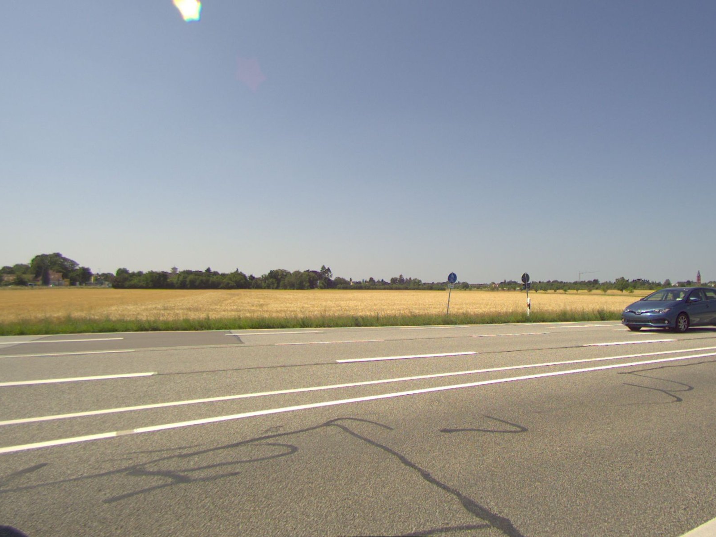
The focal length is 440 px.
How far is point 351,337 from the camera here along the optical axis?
11.8 meters

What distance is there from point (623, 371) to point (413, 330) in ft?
24.6

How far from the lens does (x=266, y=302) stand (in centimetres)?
4749

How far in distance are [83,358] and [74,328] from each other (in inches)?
322

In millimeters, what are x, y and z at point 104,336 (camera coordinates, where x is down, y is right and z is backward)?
(1848, -7137, -13001)

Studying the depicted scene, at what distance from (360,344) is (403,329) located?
14.6ft

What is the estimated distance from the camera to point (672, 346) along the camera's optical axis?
9.58 metres

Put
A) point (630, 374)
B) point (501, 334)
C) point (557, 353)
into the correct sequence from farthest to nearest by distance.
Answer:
point (501, 334)
point (557, 353)
point (630, 374)

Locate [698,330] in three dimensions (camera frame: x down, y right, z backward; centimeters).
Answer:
(185, 1067, -1307)

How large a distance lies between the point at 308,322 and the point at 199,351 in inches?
316

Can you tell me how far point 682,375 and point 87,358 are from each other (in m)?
10.1

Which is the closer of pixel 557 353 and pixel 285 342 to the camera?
pixel 557 353

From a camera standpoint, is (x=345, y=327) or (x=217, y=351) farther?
(x=345, y=327)

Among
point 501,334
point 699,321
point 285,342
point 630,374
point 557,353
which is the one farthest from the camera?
point 699,321

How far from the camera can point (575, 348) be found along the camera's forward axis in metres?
9.06

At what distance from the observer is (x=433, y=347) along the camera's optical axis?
9506 mm

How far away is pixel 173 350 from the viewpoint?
9610 millimetres

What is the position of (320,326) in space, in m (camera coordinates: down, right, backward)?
(2.07, -1.39, -16.67)

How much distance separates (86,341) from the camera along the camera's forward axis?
37.8 feet

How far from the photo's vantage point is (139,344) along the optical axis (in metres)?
10.7

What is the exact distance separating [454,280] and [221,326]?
45.4 feet

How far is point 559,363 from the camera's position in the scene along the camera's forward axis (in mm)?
7577
